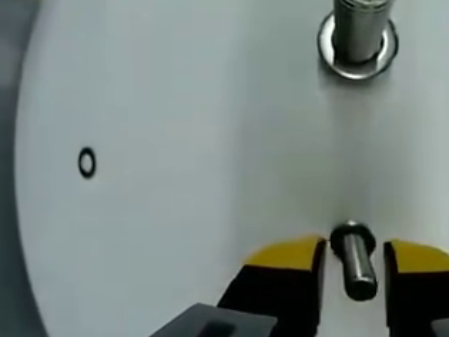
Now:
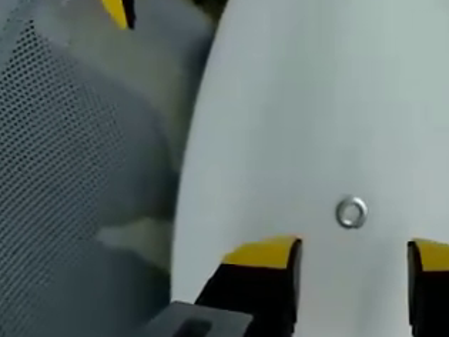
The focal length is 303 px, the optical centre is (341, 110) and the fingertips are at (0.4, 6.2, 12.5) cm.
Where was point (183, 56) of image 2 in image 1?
[14, 39]
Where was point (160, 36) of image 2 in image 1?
out of view
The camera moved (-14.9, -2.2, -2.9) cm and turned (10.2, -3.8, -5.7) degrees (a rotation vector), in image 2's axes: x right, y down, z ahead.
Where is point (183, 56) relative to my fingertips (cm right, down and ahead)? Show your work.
In image 1: (14, 39)
Lens distortion: too large to triangulate
Depth by eye ≈ 20.8 cm
Right of the camera ≈ -12.2 cm
Down from the camera ≈ -4.2 cm
From the fingertips = (right, down, depth) - fingertips = (-12.2, -4.2, 20.8) - (0.4, 6.2, 12.5) = (-12.6, -10.4, 8.3) cm
Between the fingers? no
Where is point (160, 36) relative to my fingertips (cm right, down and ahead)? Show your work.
In image 1: out of view, so can't triangulate
Depth by eye ≈ 18.8 cm
Right of the camera ≈ -13.2 cm
Down from the camera ≈ -5.4 cm
From the fingertips = (right, down, depth) - fingertips = (-13.2, -5.4, 18.8) - (0.4, 6.2, 12.5) = (-13.6, -11.6, 6.3) cm
Between the fingers? no
